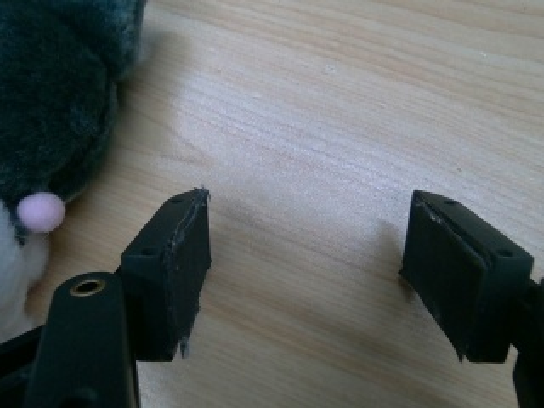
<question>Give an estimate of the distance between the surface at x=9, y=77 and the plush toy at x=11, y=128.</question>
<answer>0.4 inches</answer>
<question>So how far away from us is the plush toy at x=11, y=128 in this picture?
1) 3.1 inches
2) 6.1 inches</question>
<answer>1</answer>
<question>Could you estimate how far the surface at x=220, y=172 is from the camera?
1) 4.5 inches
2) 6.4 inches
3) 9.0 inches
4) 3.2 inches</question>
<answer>1</answer>
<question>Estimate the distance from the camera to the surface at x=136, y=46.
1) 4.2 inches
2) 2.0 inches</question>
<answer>1</answer>
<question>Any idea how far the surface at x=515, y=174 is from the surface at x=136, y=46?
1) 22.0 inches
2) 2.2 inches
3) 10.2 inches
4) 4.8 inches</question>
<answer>4</answer>
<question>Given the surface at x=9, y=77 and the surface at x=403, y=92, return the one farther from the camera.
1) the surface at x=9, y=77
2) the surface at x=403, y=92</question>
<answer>2</answer>
